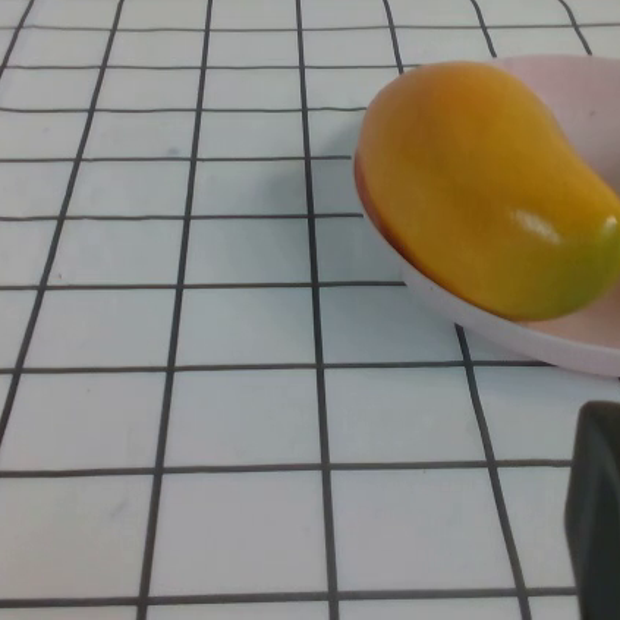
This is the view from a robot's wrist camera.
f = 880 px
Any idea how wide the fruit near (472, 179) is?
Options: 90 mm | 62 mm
62 mm
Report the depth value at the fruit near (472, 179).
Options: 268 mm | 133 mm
268 mm
